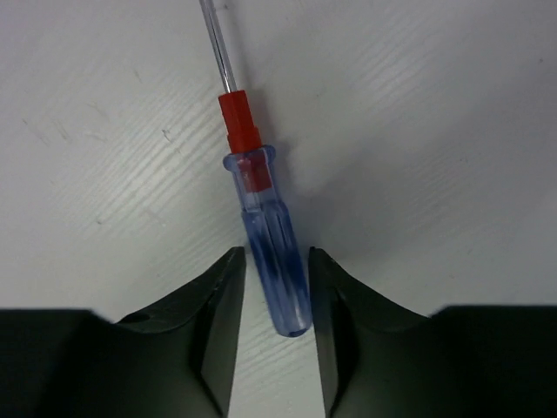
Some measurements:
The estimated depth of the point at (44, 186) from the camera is 16.0 centimetres.
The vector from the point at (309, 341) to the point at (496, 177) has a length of 10.8 centimetres.
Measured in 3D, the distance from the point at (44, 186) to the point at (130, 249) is 5.0 centimetres.
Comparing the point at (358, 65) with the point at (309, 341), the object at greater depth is the point at (309, 341).
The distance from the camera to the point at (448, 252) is 14.3 centimetres.
